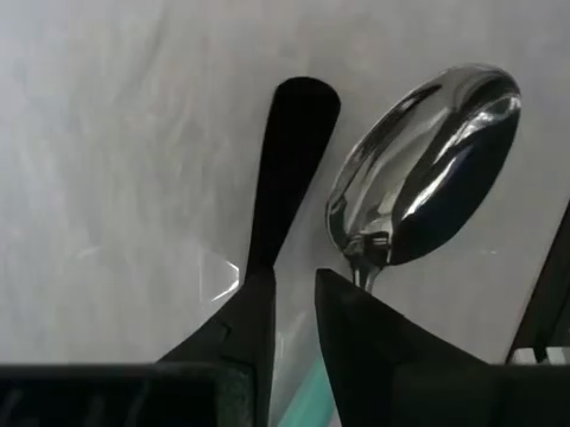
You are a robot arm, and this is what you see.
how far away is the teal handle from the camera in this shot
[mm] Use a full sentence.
The depth of the teal handle is 134 millimetres.

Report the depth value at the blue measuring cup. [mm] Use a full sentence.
This photo doesn't show any blue measuring cup.

